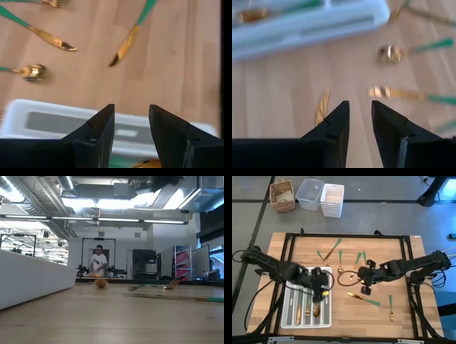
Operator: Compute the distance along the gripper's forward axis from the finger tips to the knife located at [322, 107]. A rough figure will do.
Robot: 7 inches
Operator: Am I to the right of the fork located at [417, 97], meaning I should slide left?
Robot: no
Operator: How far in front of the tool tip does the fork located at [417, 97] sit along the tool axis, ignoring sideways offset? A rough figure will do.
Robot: 8 inches
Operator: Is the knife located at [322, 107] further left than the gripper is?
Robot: yes
